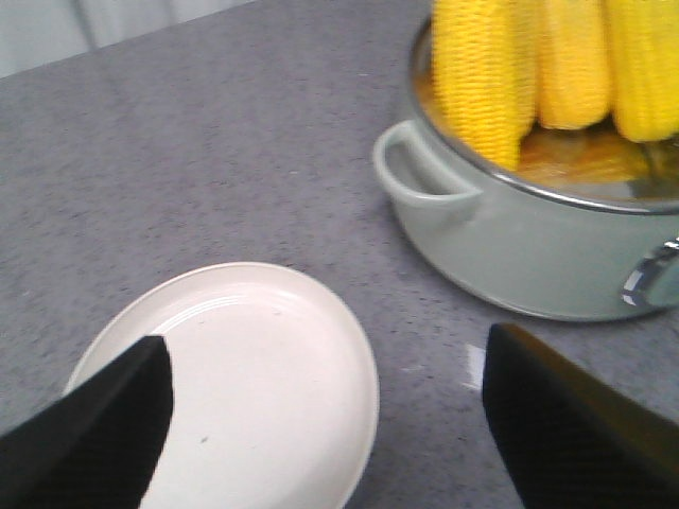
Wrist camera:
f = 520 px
Q1. How far must I translate sideways so my jaws align with the white plate at (274,423)?
[A] 1.2 in right
[B] 1.2 in left
A1. B

Q2. left or right to line up w/ the corn at (574,71)?
[A] left
[B] right
A2. B

Q3. Tell me which way, left or right, the TCP should go for the pot at (580,251).
[A] left
[B] right
A3. B

Q4. Report the distance the pot at (580,251) lies ahead of the fingertips along the gripper's heading.
[A] 12.8 in
[B] 26.9 in
[C] 56.5 in
[D] 6.1 in
A4. D

Q5. What forward advance puts the fingertips level with the white plate at (274,423)?
[A] 6.3 in
[B] 12.4 in
A5. A

Q6. How far vertically does the corn at (574,71) sit from the gripper's forward line, in the gripper's own frame?
[A] 1.6 in up
[B] 1.6 in down
A6. A

Q7. How far is the white plate at (274,423) from the tool's pointing line, up or down, in the wrist camera image?
[A] 6.3 in up
[B] 6.3 in down
A7. B

